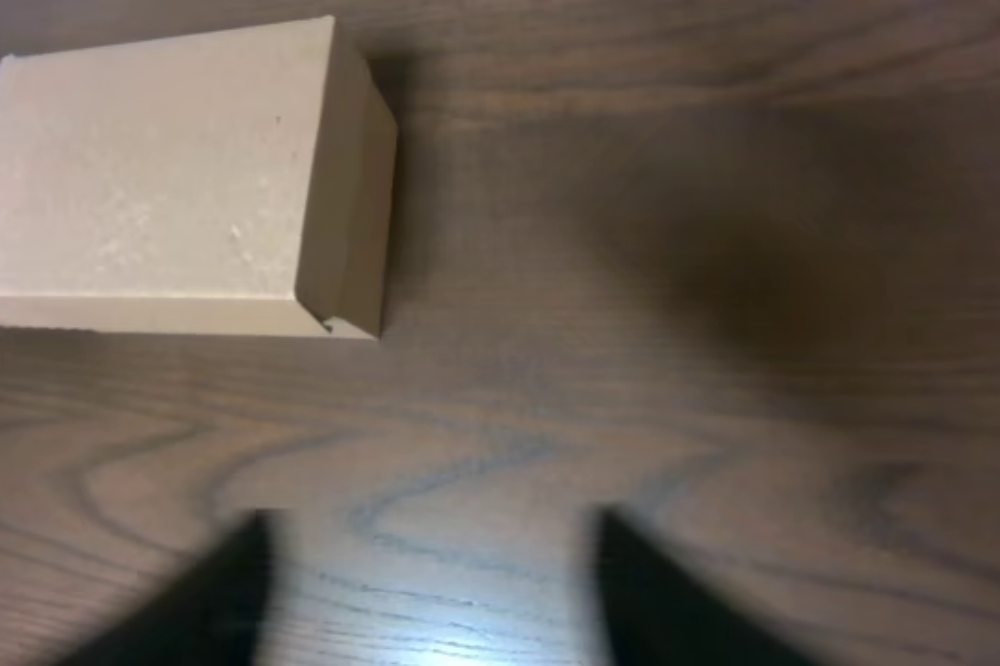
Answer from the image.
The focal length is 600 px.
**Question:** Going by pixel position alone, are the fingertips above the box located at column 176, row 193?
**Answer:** No.

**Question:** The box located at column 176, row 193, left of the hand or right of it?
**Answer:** Left.

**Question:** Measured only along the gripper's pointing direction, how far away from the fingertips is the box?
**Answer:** ~19.2cm.

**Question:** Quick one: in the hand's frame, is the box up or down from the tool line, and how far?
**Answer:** Up: 1.7cm.

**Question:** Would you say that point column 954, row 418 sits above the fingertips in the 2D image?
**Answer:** Yes.

